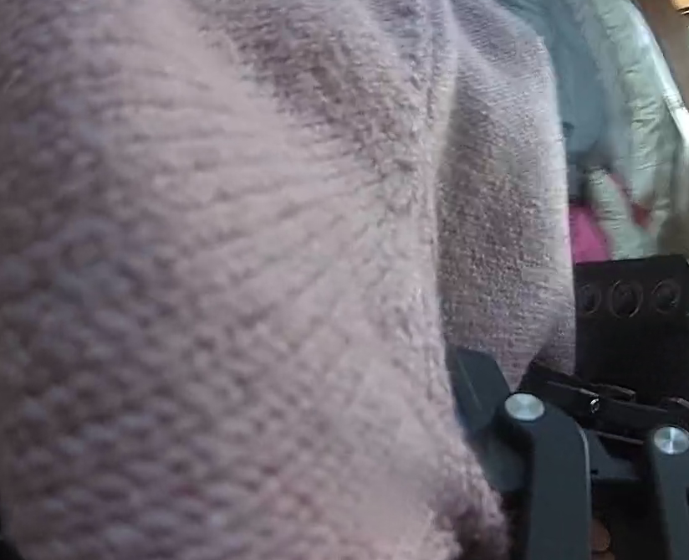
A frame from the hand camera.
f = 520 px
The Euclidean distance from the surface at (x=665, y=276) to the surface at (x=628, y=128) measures 111.3 cm.
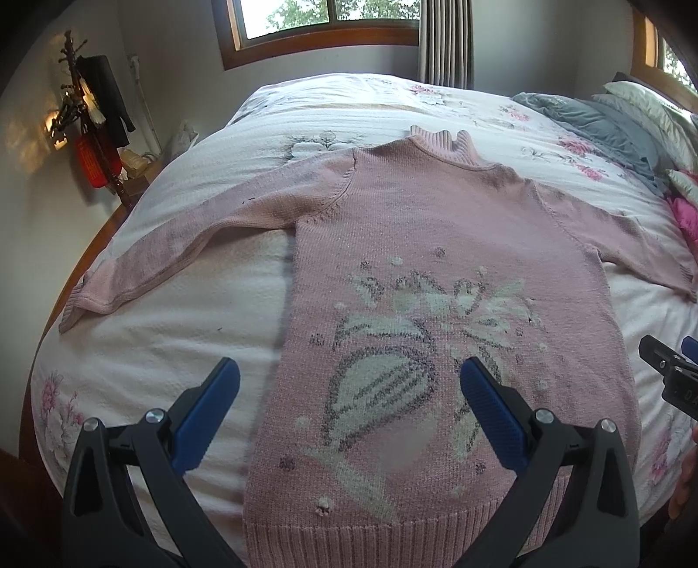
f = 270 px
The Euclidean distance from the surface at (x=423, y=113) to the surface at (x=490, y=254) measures 53.2 cm.
